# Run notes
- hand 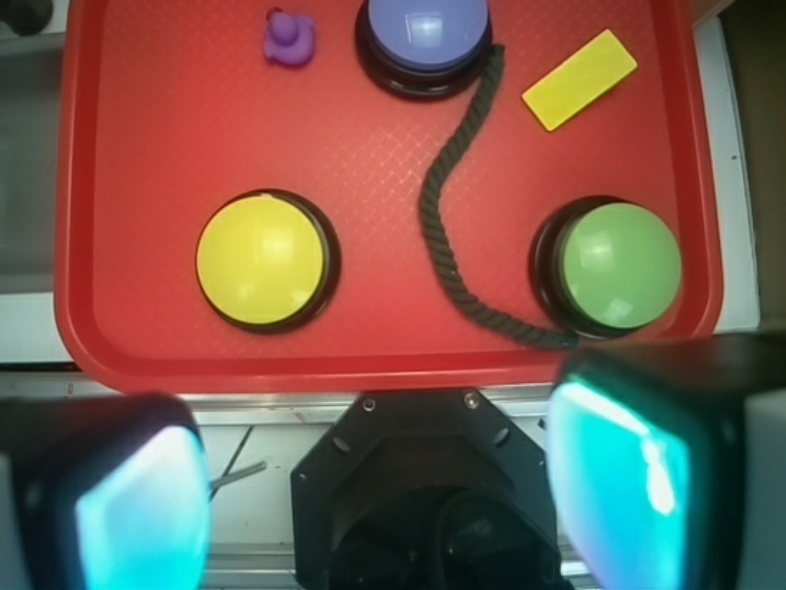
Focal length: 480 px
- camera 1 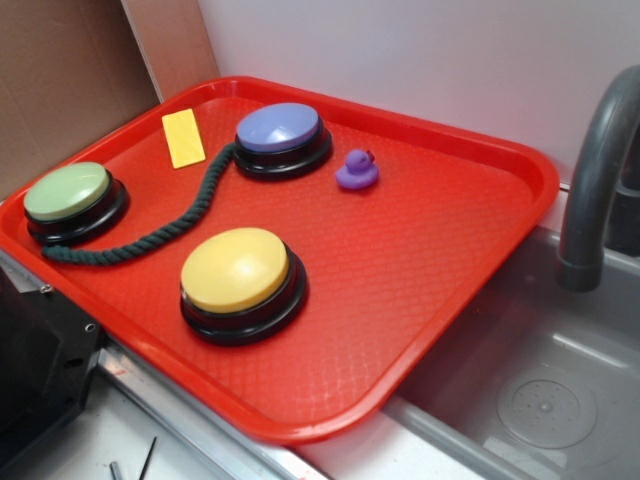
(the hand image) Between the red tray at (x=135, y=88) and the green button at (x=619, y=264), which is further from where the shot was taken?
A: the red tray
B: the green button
A
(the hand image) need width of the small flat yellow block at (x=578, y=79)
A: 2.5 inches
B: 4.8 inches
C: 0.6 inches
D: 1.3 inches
D
